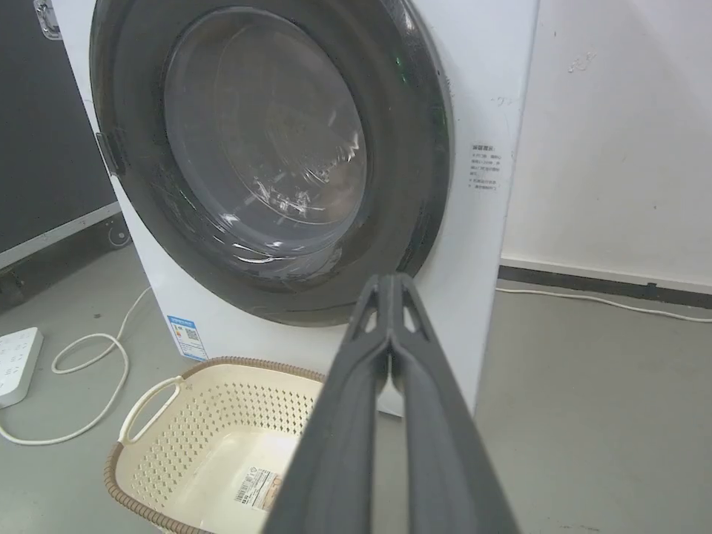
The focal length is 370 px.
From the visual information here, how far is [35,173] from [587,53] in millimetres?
1400

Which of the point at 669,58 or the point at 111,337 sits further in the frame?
the point at 111,337

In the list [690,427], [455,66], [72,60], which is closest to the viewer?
[455,66]

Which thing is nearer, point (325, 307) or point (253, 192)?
point (325, 307)

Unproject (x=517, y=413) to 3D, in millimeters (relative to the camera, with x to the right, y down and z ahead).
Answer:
(296, 270, 646)

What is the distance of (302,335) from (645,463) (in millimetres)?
598

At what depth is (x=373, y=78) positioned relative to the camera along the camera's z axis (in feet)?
1.08

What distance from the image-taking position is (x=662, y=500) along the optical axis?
0.49 metres

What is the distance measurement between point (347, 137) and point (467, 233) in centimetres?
18.4

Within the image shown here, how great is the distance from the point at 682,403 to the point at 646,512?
258 mm

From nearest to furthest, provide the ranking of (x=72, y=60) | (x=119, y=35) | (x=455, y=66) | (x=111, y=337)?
(x=455, y=66)
(x=119, y=35)
(x=72, y=60)
(x=111, y=337)

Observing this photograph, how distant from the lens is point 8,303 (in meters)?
1.09

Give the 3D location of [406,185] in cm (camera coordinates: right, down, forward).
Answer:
(5.0, -8.1, 35.3)

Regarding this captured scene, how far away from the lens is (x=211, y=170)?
56.1 cm

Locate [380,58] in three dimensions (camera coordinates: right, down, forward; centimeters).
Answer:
(2.2, -18.4, 31.5)

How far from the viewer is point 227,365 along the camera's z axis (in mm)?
605

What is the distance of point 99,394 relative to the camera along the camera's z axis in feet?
2.50

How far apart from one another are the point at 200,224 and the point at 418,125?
37.2 cm

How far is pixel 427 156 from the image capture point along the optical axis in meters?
0.33

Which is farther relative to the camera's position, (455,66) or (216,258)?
(216,258)

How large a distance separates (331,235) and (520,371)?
20.03 inches

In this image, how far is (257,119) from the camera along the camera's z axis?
485mm

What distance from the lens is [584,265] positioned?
898 millimetres
